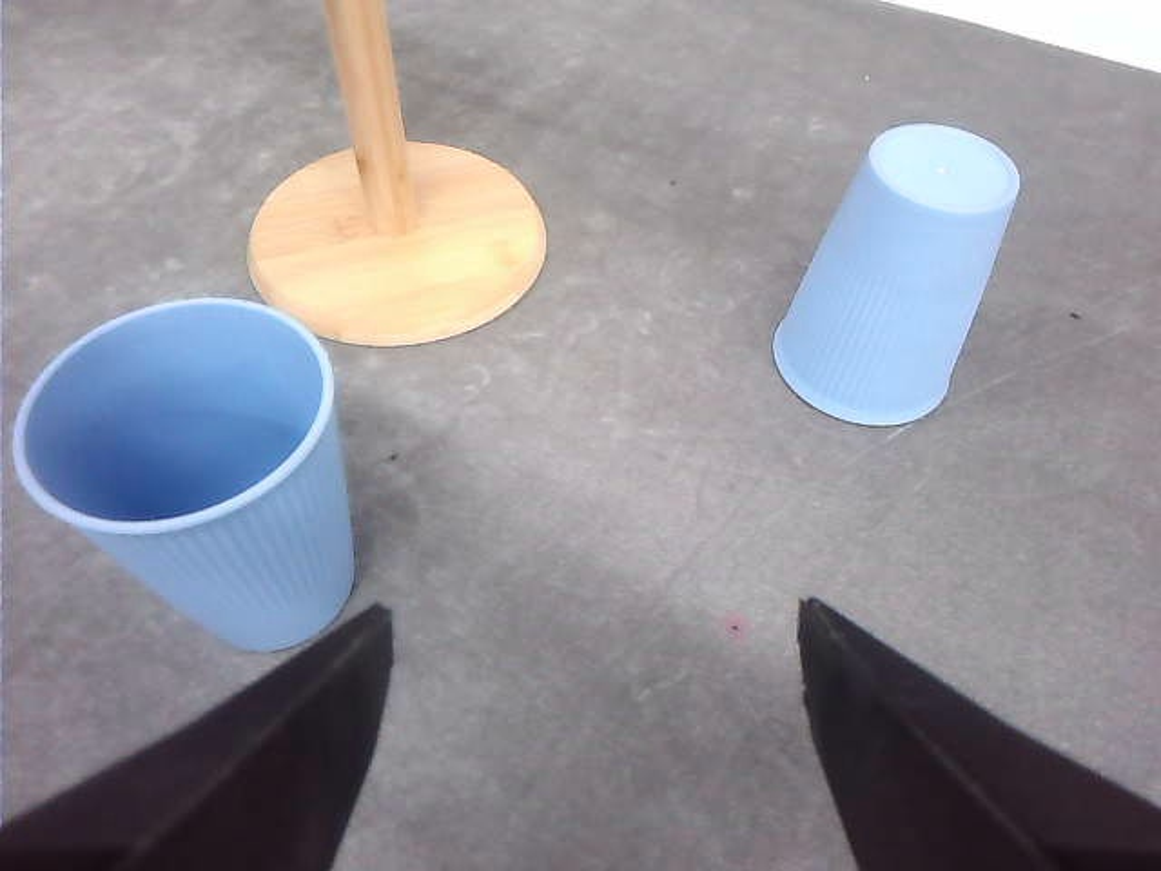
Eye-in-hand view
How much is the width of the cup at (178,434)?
11 cm

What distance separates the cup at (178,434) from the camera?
28 cm

